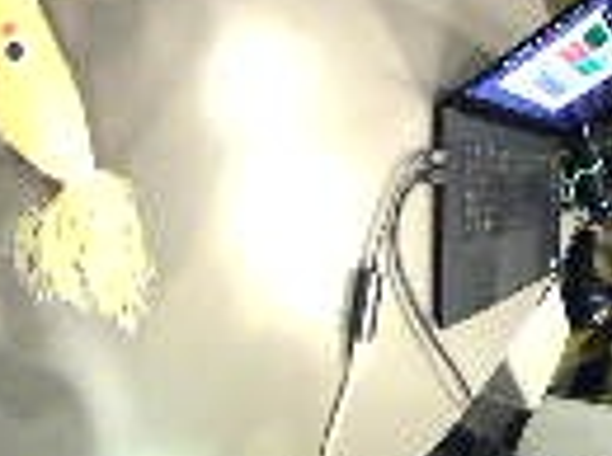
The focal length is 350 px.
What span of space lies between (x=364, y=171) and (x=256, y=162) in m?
0.104

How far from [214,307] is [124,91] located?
0.152 m

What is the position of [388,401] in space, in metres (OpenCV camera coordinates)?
(0.075, 0.179, 0.354)

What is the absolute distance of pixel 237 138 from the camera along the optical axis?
24.7cm

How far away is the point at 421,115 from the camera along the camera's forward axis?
34.7 centimetres

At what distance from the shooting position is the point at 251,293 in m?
0.267

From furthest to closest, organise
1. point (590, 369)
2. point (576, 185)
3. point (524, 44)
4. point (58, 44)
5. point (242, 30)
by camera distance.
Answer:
point (590, 369) > point (576, 185) > point (524, 44) > point (242, 30) > point (58, 44)

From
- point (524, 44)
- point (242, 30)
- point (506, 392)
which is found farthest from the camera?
point (506, 392)

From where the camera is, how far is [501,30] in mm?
440

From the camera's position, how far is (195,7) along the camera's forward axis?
21.4cm

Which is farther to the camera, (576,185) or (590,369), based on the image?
(590,369)

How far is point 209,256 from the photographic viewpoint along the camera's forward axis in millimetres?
248

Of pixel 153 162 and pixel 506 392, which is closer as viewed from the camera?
pixel 153 162

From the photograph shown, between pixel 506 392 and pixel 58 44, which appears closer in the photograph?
pixel 58 44

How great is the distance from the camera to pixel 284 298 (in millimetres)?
282

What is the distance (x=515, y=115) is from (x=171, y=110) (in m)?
0.417

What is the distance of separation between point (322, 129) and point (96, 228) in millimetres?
180

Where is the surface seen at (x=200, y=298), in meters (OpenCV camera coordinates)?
(-0.071, 0.049, 0.247)

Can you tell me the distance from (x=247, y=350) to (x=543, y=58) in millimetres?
378

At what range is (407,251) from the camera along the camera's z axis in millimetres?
348

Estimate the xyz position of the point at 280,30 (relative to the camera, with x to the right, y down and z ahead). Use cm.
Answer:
(-2.5, -15.2, 25.1)

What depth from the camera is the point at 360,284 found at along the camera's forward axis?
314 millimetres

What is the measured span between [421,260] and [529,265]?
24.1cm
